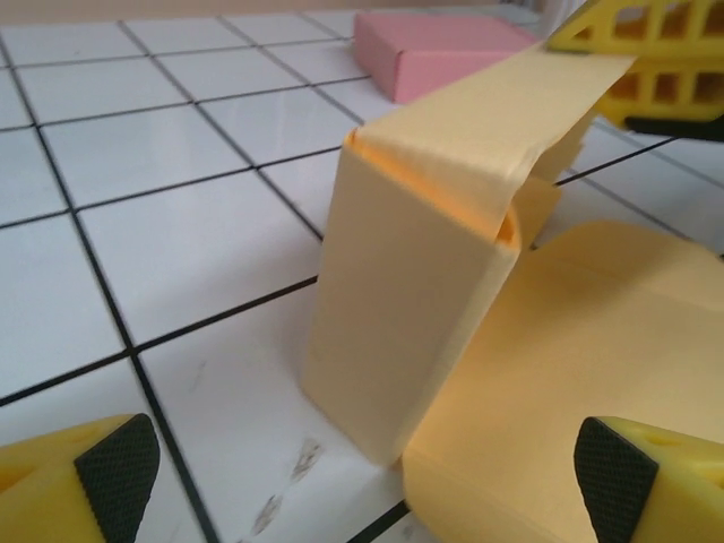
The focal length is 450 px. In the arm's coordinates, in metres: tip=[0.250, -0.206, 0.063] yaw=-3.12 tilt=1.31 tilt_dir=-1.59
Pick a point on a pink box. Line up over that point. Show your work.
Pink box: at (436, 51)
Where the gripper would land: (340, 534)
Error right in the image ≈ 0.059 m
Error up in the image ≈ 0.331 m
Image right, in the arm's axes = (cos(yaw), sin(yaw)) = (cos(-3.12), sin(-3.12)) = (-1.000, -0.022)
Image up, in the arm's axes = (-sin(yaw), cos(yaw)) = (0.022, -1.000)
Move = error right × image right + error up × image up = 0.059 × (-1.000, -0.022) + 0.331 × (0.022, -1.000) = (-0.052, -0.332) m
New position = tip + move = (0.250, -0.206) + (-0.052, -0.332) = (0.198, -0.538) m
Length of the move = √((-0.052)² + (-0.332)²) = 0.336 m
Lined up to begin with (within 0.02 m)? 0.336 ≥ 0.02, so no
